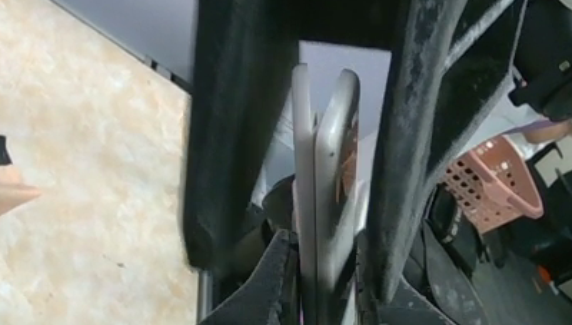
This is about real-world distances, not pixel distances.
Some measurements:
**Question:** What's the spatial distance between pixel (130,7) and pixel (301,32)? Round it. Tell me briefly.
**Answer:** approx 0.68 m

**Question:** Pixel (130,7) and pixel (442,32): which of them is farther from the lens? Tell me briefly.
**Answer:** Pixel (130,7).

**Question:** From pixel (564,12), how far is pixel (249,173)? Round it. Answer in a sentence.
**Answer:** It comes to 0.41 m.

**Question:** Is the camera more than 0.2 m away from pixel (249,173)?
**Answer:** nope

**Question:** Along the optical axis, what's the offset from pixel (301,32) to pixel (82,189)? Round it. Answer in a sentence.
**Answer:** I'd say 0.41 m.

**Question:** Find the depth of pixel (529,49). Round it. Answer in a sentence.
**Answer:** Pixel (529,49) sits about 0.45 m away.

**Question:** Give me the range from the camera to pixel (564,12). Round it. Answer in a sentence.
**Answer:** The camera is 0.44 m from pixel (564,12).

